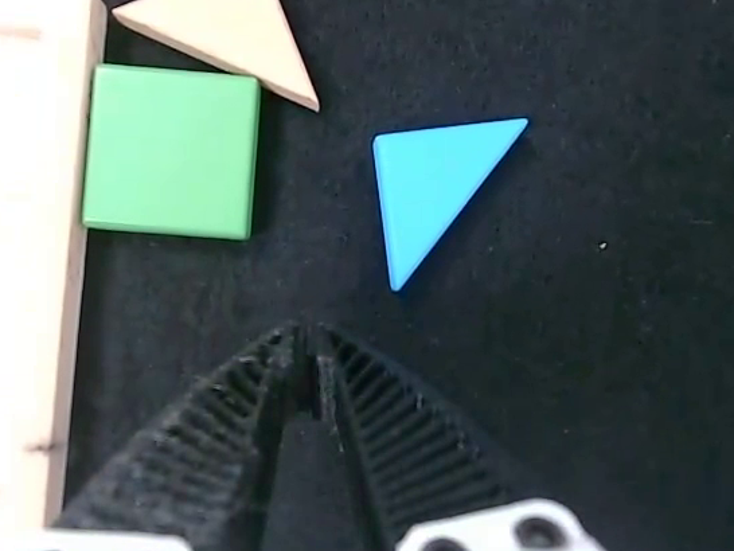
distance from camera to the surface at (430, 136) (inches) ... 5
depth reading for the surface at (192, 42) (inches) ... 5
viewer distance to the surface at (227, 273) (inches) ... 6
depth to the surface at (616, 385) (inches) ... 6
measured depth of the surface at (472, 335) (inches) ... 6
